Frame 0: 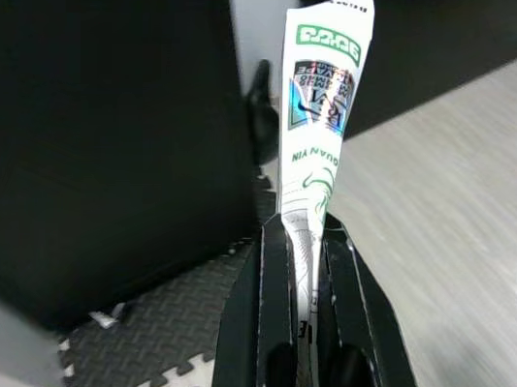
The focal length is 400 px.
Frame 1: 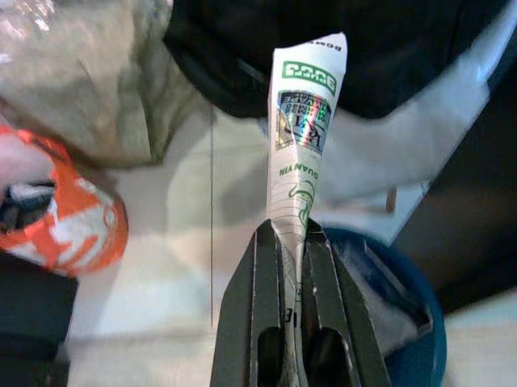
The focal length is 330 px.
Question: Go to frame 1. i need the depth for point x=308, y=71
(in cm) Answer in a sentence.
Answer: Point x=308, y=71 appears at a camera distance of 11.2 centimetres.

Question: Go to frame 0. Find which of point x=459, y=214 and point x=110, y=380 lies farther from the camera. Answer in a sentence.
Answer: Checking point x=459, y=214 against point x=110, y=380, the farther from the camera turns out to be point x=459, y=214.

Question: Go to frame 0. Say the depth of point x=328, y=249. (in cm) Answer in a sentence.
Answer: Point x=328, y=249 is at a depth of 8.6 centimetres.

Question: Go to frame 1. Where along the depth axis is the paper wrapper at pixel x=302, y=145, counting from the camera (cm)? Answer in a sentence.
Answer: The distance from the camera to the paper wrapper at pixel x=302, y=145 is 10.6 centimetres.

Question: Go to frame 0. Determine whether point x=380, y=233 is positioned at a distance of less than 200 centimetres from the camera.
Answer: yes

